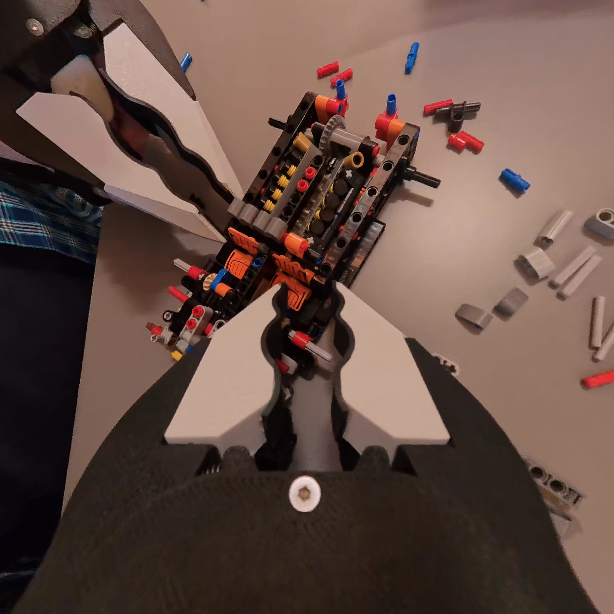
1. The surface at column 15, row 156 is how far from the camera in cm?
18 cm.
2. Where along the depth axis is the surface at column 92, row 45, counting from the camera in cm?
13 cm.
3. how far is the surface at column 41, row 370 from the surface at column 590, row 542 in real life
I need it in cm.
34 cm.
